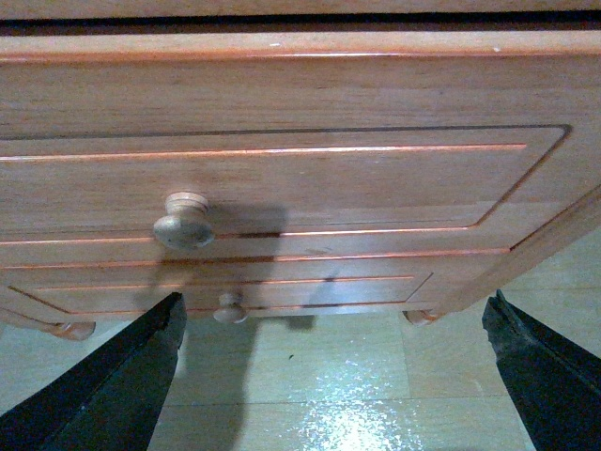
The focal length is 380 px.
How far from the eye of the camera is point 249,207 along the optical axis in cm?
14.4

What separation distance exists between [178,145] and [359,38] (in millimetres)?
58

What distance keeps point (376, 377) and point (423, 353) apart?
0.060m

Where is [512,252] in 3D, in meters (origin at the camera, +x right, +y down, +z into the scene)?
(0.115, 0.012, 0.202)

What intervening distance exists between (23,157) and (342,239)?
12.4cm

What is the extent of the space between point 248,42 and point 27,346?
18.52 inches

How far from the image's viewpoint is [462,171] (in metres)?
0.128

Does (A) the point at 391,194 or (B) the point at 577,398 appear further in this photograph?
(A) the point at 391,194

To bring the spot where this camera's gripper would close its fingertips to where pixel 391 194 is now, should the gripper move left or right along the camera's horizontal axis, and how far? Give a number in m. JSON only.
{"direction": "right", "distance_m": 0.025}

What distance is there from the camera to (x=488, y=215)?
0.529 ft

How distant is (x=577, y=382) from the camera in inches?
2.78

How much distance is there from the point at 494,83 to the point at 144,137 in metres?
0.096

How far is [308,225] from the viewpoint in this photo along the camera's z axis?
161 millimetres

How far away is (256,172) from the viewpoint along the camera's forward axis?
125 mm

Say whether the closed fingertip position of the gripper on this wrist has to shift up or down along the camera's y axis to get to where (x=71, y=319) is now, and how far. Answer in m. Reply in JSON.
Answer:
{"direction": "down", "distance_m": 0.050}

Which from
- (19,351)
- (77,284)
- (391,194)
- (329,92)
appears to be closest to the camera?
(329,92)

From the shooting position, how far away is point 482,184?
13.7 cm

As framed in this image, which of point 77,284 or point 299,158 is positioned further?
point 77,284

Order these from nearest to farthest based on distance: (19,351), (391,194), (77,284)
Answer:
(391,194) < (77,284) < (19,351)

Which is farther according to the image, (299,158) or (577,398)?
(299,158)

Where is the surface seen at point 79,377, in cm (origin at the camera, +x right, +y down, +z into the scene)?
(-4.0, 2.7, 6.8)

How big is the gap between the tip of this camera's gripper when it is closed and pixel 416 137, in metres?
0.057

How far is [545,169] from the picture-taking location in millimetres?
130

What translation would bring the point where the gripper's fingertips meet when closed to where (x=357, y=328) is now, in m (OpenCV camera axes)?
(0.057, 0.091, 0.330)

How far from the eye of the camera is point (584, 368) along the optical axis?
0.071 metres

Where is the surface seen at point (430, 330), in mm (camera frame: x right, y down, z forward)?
(151, 115, 432)

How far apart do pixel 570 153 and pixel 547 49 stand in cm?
4.8
